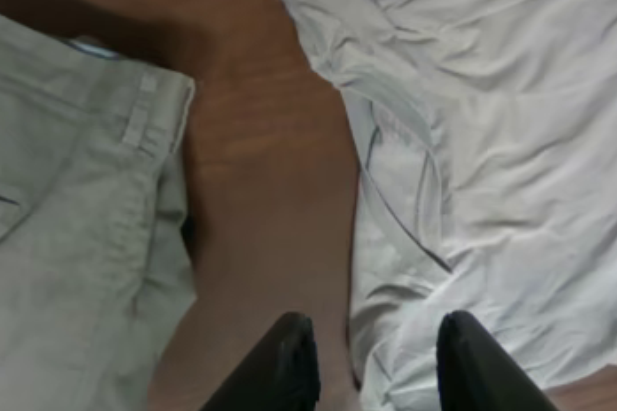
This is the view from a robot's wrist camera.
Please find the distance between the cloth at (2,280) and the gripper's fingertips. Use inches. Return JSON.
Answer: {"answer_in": 12.2}
